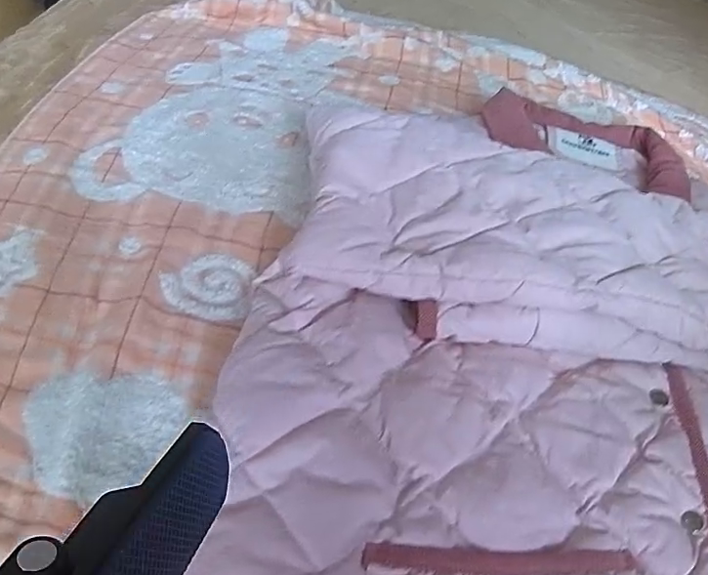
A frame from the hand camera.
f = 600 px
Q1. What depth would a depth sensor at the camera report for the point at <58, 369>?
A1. 341 millimetres

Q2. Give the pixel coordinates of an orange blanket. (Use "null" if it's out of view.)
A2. <97, 251>

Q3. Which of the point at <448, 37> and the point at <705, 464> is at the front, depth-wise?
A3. The point at <705, 464>

